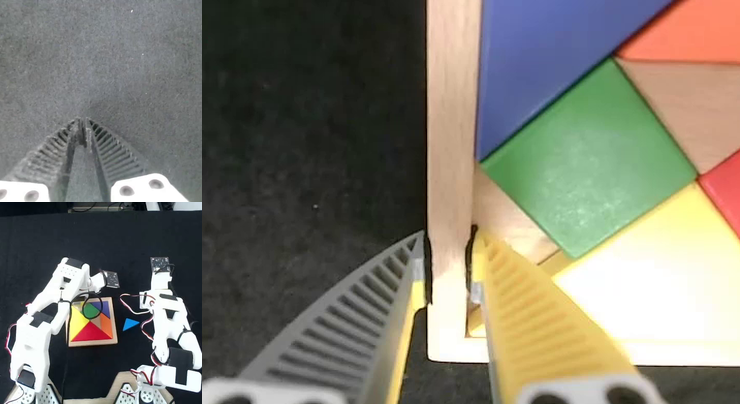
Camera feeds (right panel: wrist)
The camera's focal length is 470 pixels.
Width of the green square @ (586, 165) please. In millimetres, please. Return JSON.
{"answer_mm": 34}
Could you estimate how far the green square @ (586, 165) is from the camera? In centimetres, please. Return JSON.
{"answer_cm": 10.2}
